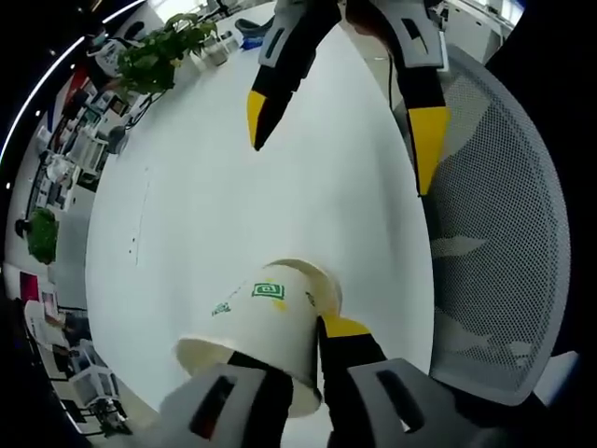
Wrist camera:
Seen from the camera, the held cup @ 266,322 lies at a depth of 71 mm.
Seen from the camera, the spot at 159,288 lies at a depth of 309 mm.
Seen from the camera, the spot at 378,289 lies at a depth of 230 mm.
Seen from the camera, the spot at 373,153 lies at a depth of 272 mm.
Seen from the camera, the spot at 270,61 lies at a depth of 105 mm.
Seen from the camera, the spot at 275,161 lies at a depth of 306 mm.
